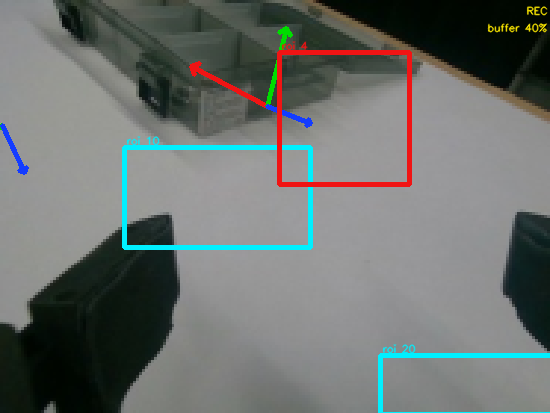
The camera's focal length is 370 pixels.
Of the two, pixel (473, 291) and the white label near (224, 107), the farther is the white label near (224, 107).
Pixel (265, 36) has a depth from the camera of 10.9 inches.
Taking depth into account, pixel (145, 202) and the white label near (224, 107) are 3.1 inches apart.
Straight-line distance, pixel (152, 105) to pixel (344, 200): 5.1 inches.
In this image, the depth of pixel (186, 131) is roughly 9.2 inches.
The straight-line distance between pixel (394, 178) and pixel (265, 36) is 5.6 inches.
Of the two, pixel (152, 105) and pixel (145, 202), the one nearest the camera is pixel (145, 202).
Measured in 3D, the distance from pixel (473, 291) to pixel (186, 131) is 7.3 inches.
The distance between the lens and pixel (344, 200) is 8.3 inches.
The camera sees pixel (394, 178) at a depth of 9.2 inches.
